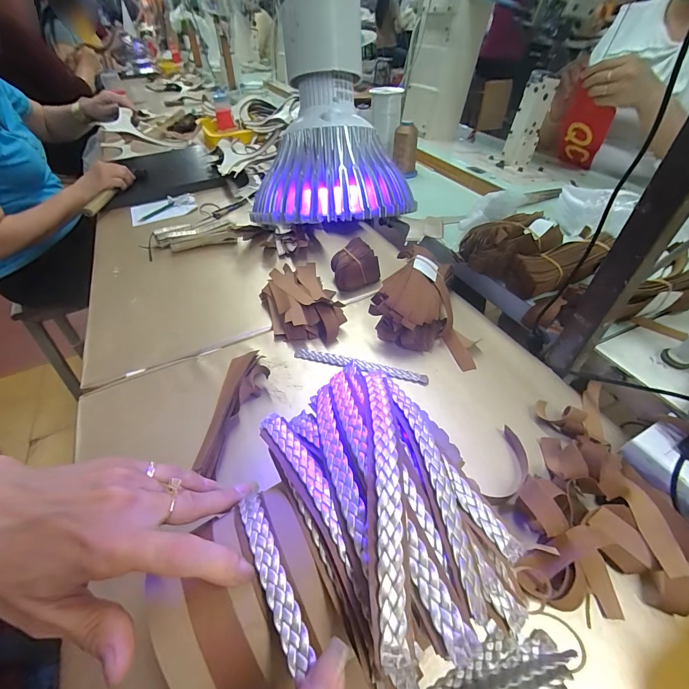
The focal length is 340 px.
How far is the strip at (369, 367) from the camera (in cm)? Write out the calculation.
Endpoints: (295, 352), (429, 380)
Real span ≈ 17.3 cm
Span in the image = √((429 − 295)² + (380 − 352)²) = 137 px
Depth = focal length × real span / span in the image = 340 × 17.3 / 137 = 42.9 cm
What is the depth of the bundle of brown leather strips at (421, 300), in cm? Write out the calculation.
Endpoints: (417, 245), (462, 371)
Real span ≈ 18.6 cm
Span in the image = √((462 − 417)² + (371 − 245)²) = 134 px
Depth = focal length × real span / span in the image = 340 × 18.6 / 134 = 47.2 cm
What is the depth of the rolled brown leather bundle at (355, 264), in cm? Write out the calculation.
Endpoints: (350, 239), (368, 286)
Real span ≈ 8.2 cm
Span in the image = √((368 − 350)² + (286 − 239)²) = 50 px
Depth = focal length × real span / span in the image = 340 × 8.2 / 50 = 55.8 cm
